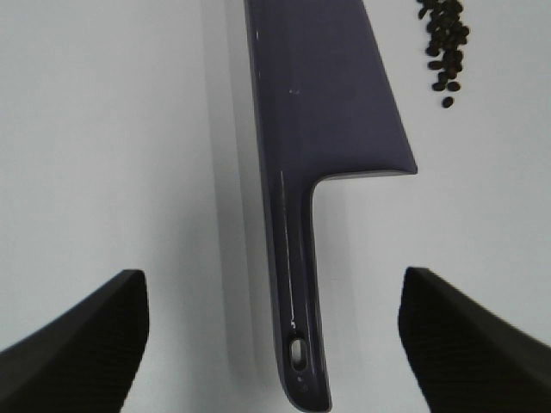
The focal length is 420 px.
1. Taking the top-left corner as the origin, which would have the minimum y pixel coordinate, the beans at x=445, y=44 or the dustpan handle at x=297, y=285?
The beans.
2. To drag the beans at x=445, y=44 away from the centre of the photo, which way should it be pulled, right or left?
Right.
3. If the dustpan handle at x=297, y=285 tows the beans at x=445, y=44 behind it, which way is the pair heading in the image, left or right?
Left.
